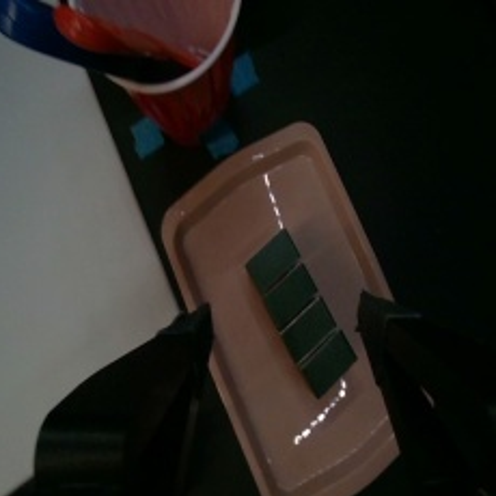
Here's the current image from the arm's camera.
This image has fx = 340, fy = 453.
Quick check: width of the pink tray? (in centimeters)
14.9
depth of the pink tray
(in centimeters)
27.1
